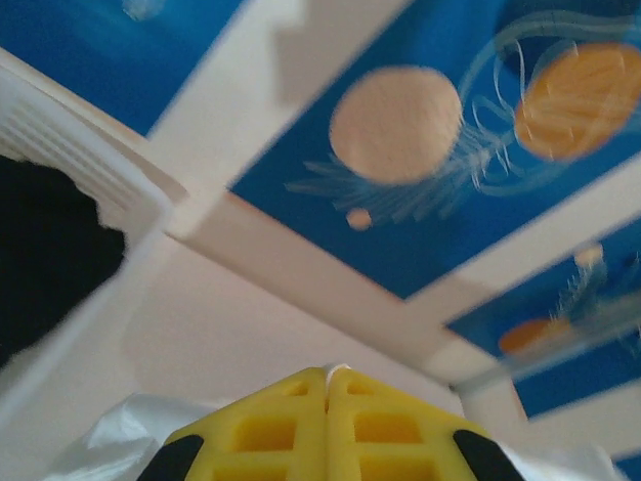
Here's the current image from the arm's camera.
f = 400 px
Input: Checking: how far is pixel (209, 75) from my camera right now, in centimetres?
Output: Looking through the camera, pixel (209, 75) is about 46.6 cm away.
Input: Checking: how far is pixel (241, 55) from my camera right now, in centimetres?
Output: Looking through the camera, pixel (241, 55) is about 45.4 cm away.
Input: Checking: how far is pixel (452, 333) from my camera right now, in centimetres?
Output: Looking through the camera, pixel (452, 333) is about 87.2 cm away.
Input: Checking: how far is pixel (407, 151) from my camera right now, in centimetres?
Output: Looking through the camera, pixel (407, 151) is about 55.5 cm away.
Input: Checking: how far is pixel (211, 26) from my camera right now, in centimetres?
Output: Looking through the camera, pixel (211, 26) is about 43.1 cm away.
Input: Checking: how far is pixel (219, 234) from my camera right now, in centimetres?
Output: Looking through the camera, pixel (219, 234) is about 63.7 cm away.
